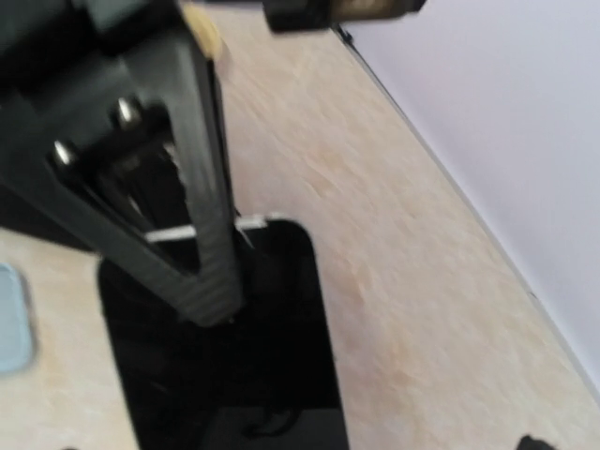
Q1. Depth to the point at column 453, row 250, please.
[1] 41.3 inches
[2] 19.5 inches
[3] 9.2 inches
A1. 2

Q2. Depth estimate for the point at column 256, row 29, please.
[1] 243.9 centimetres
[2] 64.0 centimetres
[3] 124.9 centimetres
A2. 2

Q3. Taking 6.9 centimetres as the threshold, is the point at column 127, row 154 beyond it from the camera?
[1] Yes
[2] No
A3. 1

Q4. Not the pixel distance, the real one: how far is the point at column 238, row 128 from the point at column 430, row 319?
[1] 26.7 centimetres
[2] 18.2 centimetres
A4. 1

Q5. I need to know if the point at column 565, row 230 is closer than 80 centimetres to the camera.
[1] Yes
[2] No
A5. 1

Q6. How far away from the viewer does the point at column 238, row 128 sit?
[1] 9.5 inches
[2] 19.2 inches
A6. 2

